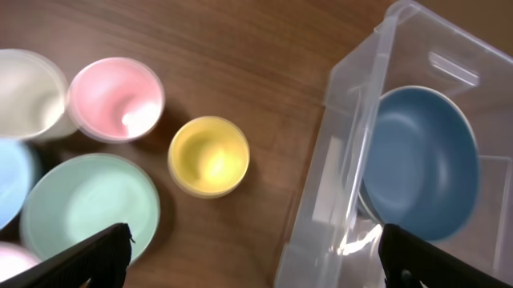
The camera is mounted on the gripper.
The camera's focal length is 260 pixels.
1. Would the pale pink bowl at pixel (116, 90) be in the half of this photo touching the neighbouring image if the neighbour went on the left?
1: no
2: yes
2: yes
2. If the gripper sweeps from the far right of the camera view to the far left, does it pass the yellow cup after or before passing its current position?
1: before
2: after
2: after
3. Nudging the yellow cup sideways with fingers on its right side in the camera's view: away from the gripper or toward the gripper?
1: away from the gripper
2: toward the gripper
1: away from the gripper
